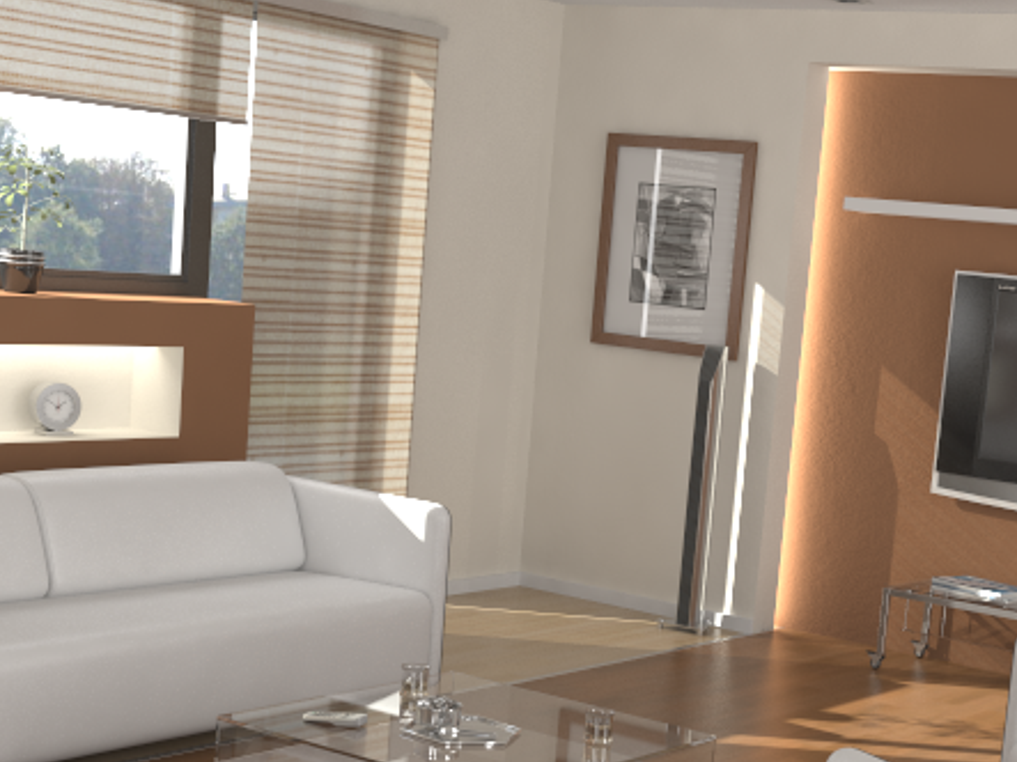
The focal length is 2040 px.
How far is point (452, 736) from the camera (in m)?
5.11
